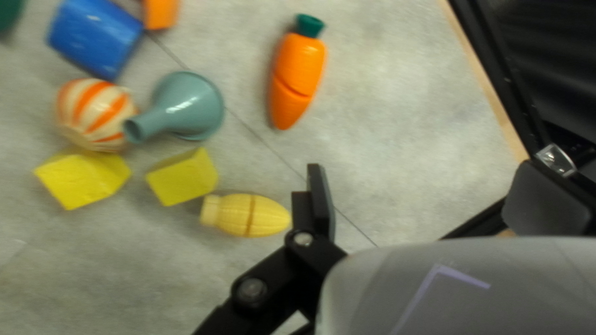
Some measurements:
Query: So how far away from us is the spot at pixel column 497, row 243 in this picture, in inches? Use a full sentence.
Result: Seen from the camera, the spot at pixel column 497, row 243 lies at a depth of 3.2 in.
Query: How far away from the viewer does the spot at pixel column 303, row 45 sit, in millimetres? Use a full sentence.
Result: Seen from the camera, the spot at pixel column 303, row 45 lies at a depth of 218 mm.
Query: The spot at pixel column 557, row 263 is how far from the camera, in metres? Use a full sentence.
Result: Measured from the camera, the spot at pixel column 557, row 263 is 0.076 m away.
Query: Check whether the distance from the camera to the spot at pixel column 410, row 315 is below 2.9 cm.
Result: no
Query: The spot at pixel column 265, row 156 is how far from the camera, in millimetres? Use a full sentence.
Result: From the viewpoint of this photo, the spot at pixel column 265, row 156 is 288 mm away.
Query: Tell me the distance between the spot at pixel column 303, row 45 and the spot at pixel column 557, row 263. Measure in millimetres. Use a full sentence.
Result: Measured in 3D, the distance from the spot at pixel column 303, row 45 to the spot at pixel column 557, row 263 is 184 mm.
